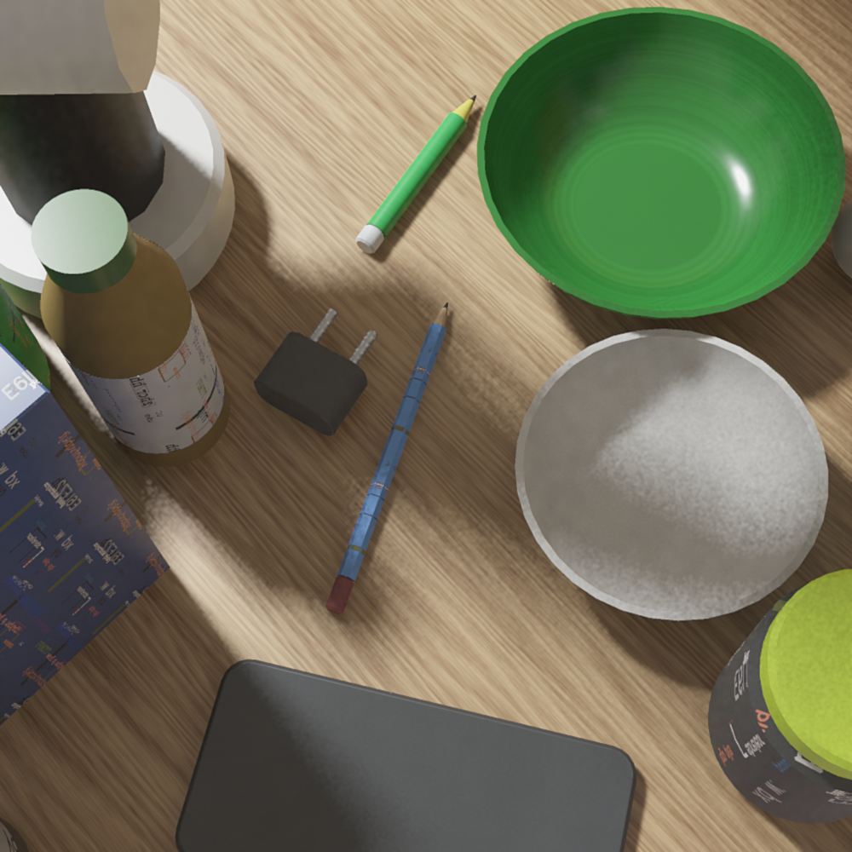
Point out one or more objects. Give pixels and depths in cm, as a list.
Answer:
- pen [414,178]: 58.1 cm
- bowl [671,474]: 53.2 cm

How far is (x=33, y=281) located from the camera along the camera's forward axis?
0.539 metres

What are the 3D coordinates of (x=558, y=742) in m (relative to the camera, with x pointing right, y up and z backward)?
(0.047, -0.113, -0.490)

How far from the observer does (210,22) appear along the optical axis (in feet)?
2.058

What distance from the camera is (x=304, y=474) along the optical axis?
1.774 feet

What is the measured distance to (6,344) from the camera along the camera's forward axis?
49.8cm

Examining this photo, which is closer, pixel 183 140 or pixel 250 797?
pixel 250 797

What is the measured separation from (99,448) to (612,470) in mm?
204

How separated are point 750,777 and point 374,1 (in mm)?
381

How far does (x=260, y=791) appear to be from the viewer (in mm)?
486

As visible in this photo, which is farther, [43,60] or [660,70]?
[660,70]

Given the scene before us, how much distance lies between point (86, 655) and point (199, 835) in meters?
0.083

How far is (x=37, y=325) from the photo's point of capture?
1.868 feet

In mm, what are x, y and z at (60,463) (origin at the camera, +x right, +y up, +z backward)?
(-108, -11, -406)

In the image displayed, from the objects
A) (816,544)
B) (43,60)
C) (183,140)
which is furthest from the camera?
(183,140)

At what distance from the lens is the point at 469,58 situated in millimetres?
616

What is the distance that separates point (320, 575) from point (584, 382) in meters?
0.126

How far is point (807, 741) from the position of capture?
0.399m
